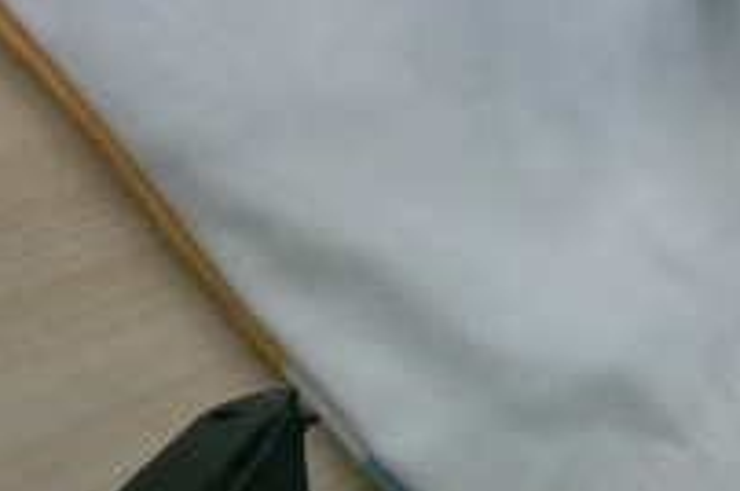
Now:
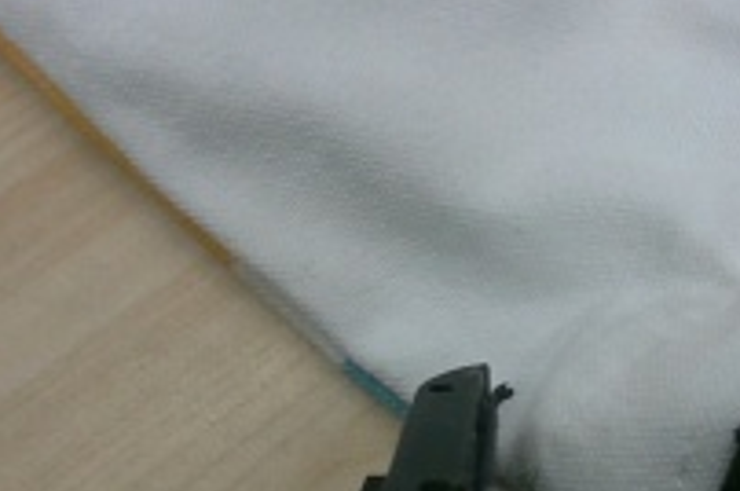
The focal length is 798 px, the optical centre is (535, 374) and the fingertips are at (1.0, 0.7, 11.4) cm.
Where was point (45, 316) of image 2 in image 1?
[71, 385]
